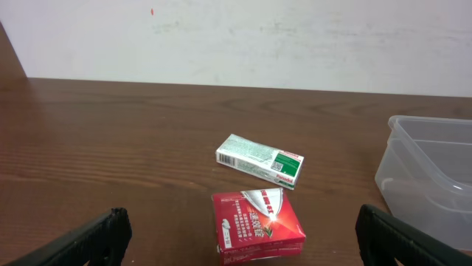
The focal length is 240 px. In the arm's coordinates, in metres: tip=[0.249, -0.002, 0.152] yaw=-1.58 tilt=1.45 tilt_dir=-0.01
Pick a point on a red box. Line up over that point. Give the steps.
Red box: at (259, 231)
Where the gripper would land: below the image
Error right in the image ≈ 0.029 m
Error up in the image ≈ 0.081 m
Image right, in the arm's axes = (cos(yaw), sin(yaw)) = (cos(-1.58), sin(-1.58)) = (-0.009, -1.000)
Image up, in the arm's axes = (-sin(yaw), cos(yaw)) = (1.000, -0.009)
Move = error right · image right + error up · image up = 0.029 · (-0.009, -1.000) + 0.081 · (1.000, -0.009) = (0.081, -0.030) m
Goal = tip + move = (0.249, -0.002) + (0.081, -0.030) = (0.330, -0.032) m
Distance to move = √(0.081² + (-0.030)²) = 0.086 m
Lined up to begin with (within 0.02 m)? 0.086 ≥ 0.02, so no
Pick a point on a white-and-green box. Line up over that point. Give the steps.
White-and-green box: at (262, 161)
Where the gripper would land: below the image
Error right in the image ≈ 0.041 m
Error up in the image ≈ 0.195 m
Image right, in the arm's axes = (cos(yaw), sin(yaw)) = (cos(-1.58), sin(-1.58)) = (-0.009, -1.000)
Image up, in the arm's axes = (-sin(yaw), cos(yaw)) = (1.000, -0.009)
Move = error right · image right + error up · image up = 0.041 · (-0.009, -1.000) + 0.195 · (1.000, -0.009) = (0.195, -0.043) m
Goal = tip + move = (0.249, -0.002) + (0.195, -0.043) = (0.444, -0.045) m
Distance to move = √(0.195² + (-0.043)²) = 0.200 m
Lined up to begin with (within 0.02 m)? 0.200 ≥ 0.02, so no
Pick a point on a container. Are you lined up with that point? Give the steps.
Container: at (423, 176)
Where the gripper would land: below the image
Error right in the image ≈ 0.192 m
Error up in the image ≈ 0.116 m
Image right, in the arm's axes = (cos(yaw), sin(yaw)) = (cos(-1.58), sin(-1.58)) = (-0.009, -1.000)
Image up, in the arm's axes = (-sin(yaw), cos(yaw)) = (1.000, -0.009)
Move = error right · image right + error up · image up = 0.192 · (-0.009, -1.000) + 0.116 · (1.000, -0.009) = (0.114, -0.193) m
Goal = tip + move = (0.249, -0.002) + (0.114, -0.193) = (0.363, -0.195) m
Distance to move = √(0.114² + (-0.193)²) = 0.224 m
Lined up (within 0.02 m)? 0.224 ≥ 0.02, so no
